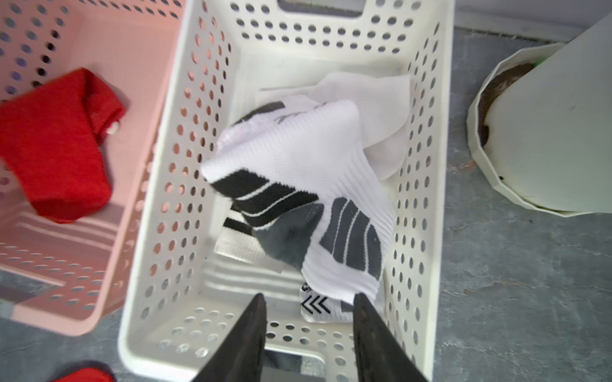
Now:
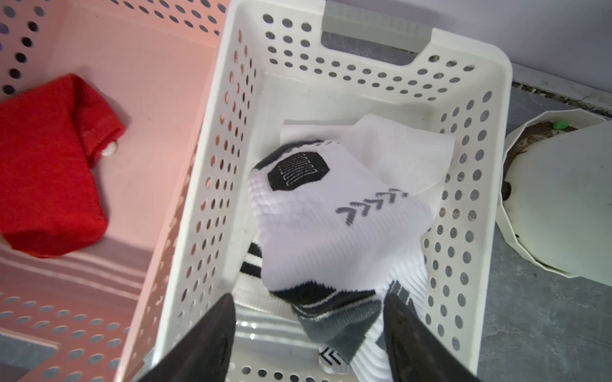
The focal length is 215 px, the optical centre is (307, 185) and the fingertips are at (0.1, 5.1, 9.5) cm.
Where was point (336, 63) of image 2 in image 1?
[297, 26]
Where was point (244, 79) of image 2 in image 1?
[216, 49]
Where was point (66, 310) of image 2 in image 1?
[76, 263]
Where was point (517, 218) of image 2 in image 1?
[498, 159]
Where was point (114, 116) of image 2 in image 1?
[116, 99]
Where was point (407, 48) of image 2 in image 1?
out of view
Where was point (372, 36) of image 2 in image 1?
out of view
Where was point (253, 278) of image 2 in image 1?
[235, 232]
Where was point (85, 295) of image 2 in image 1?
[94, 254]
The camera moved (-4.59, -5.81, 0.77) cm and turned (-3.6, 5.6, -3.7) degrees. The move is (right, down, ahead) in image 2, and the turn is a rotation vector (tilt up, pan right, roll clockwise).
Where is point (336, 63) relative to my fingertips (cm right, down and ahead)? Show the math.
Same point in image 1: (297, 26)
Lens distortion: small
Without the rotation = (297, 26) rotated by (3.6, -5.6, 3.7) degrees = (286, 2)
Parallax in y = 2 - 63 = -61 px
Pixels from centre = 2 - 185 = -183 px
Depth = (focal length * move down - pixels from centre * move ahead) / parallax = (215 * (-5.81) - (-183) * 0.77) / (-61) = (-1249.15 - (-140.91)) / (-61) = -1108.24 / (-61) = 18.2 cm
Right of the camera ~ 2.4 cm
Down from the camera ~ -9.7 cm
From the fingertips = (right, down, depth) - fingertips = (2.4, -9.7, 18.2) - (0.1, 5.1, 9.5) = (2.3, -14.8, 8.7) cm
Between the fingers? no
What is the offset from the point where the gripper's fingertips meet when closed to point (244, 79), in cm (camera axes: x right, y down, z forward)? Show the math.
Same point in image 1: (216, 49)
Lens distortion: small
Without the rotation = (216, 49) rotated by (3.6, -5.6, 3.7) degrees = (196, 15)
Parallax in y = 15 - 79 = -64 px
Pixels from centre = 15 - 185 = -170 px
Depth = (focal length * move down - pixels from centre * move ahead) / parallax = (215 * (-5.81) - (-170) * 0.77) / (-64) = (-1249.15 - (-130.9)) / (-64) = -1118.25 / (-64) = 17.5 cm
Right of the camera ~ -5.1 cm
Down from the camera ~ -8.1 cm
From the fingertips = (right, down, depth) - fingertips = (-5.1, -8.1, 17.5) - (0.1, 5.1, 9.5) = (-5.2, -13.2, 8.0) cm
Between the fingers? no
